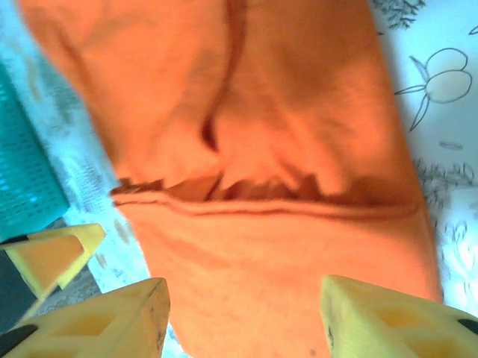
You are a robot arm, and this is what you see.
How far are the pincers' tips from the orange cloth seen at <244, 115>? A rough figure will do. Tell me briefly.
approx 7 cm

